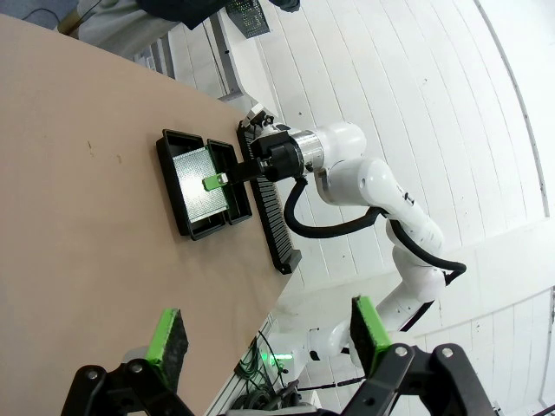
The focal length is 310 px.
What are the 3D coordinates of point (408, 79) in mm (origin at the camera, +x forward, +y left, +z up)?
(1869, -897, 903)

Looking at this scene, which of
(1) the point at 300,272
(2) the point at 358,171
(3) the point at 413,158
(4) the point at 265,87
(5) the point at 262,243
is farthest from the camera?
(1) the point at 300,272

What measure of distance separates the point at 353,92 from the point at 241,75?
1070mm

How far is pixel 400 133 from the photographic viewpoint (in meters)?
1.923

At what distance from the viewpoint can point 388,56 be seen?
1883 millimetres

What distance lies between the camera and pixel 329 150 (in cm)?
59.2

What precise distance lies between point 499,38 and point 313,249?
2090 millimetres

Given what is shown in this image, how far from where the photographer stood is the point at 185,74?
2412 millimetres

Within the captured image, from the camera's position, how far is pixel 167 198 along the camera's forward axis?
49.4 centimetres

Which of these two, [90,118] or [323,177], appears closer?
[90,118]

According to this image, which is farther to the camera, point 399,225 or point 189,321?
point 399,225

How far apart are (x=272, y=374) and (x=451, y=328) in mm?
1523

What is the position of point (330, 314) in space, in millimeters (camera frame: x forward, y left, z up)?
(2076, -375, -705)

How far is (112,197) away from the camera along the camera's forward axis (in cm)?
36.9

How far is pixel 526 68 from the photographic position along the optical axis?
1.566m

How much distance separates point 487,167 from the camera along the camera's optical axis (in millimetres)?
1751

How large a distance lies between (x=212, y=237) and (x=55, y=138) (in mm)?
362

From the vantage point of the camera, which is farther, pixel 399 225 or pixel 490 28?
pixel 490 28

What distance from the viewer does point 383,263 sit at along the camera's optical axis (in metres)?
1.968

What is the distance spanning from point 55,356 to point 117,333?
0.309ft

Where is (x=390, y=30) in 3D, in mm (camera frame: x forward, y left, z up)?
(1834, -795, 1267)

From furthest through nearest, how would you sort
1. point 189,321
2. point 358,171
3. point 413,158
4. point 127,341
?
point 413,158, point 358,171, point 189,321, point 127,341

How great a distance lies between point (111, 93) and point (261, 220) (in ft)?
1.899
